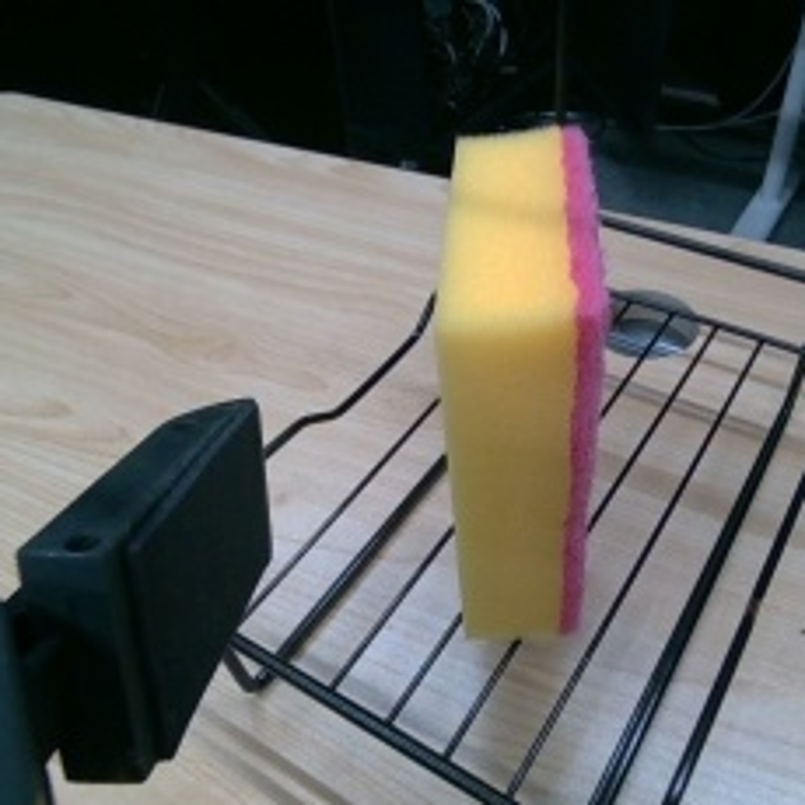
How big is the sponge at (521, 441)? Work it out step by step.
Real size ≈ 12.3 cm
Edge pixels: (521, 134), (521, 635)
Size in pixels = 635 − 134 = 501 px
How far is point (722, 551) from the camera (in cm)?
25.5
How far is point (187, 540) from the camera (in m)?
0.076
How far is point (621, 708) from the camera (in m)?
0.224
